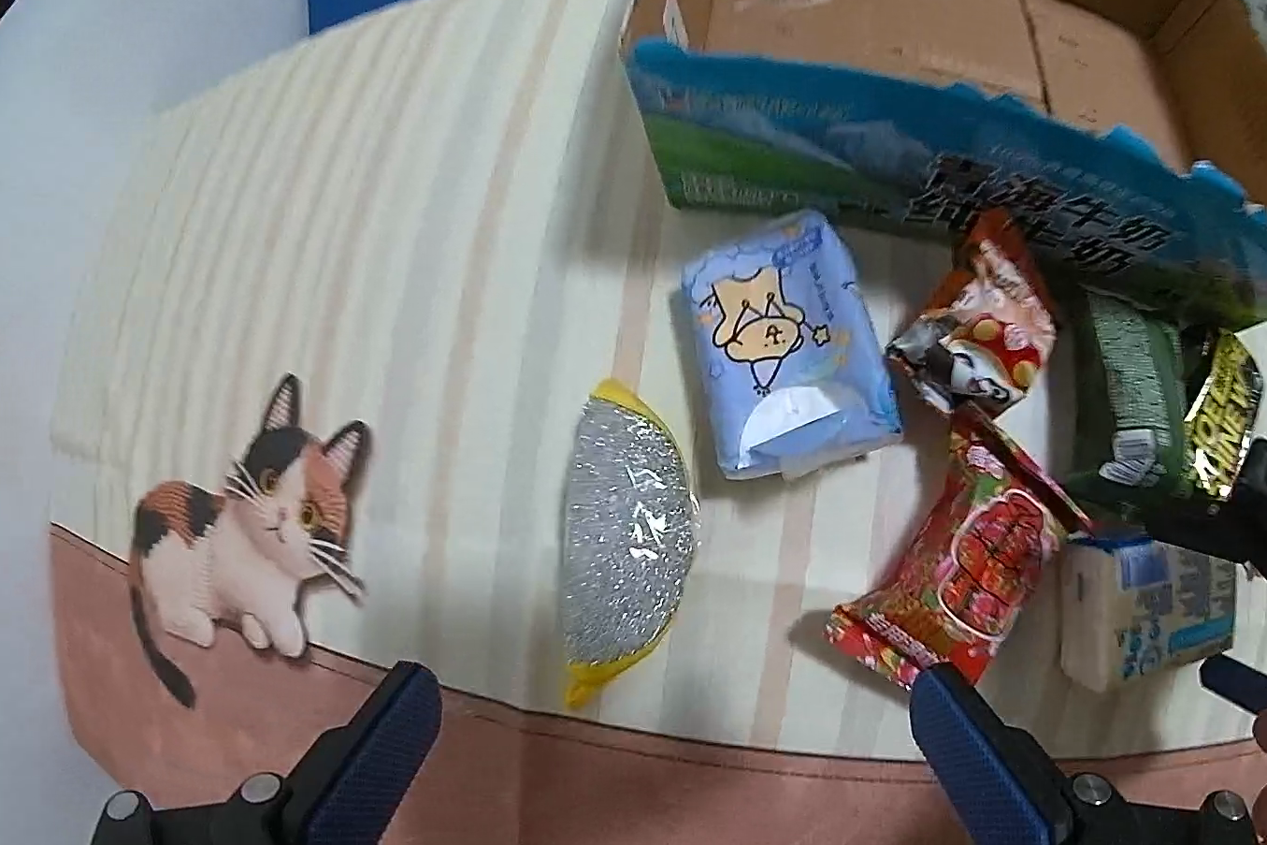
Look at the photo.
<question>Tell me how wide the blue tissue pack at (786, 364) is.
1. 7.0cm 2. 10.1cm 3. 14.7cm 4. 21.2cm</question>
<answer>1</answer>
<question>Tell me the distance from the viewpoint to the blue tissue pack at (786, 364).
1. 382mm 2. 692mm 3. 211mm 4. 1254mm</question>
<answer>3</answer>
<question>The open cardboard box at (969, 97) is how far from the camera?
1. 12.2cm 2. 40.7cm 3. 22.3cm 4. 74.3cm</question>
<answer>1</answer>
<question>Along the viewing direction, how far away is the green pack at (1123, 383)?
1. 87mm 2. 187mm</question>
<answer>2</answer>
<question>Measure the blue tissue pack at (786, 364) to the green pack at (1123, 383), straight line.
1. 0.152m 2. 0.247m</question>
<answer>1</answer>
